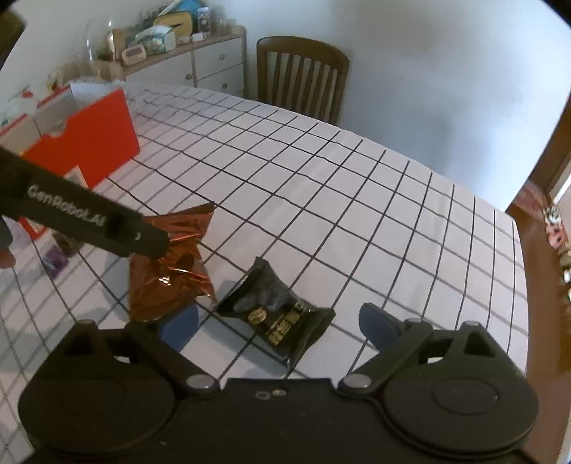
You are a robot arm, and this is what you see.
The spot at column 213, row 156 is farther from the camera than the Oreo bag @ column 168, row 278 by 5.7 in.
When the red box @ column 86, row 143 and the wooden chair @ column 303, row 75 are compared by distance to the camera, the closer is the red box.
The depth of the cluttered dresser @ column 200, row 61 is 30.4 in.
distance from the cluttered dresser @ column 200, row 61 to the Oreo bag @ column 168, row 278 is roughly 36.8 in
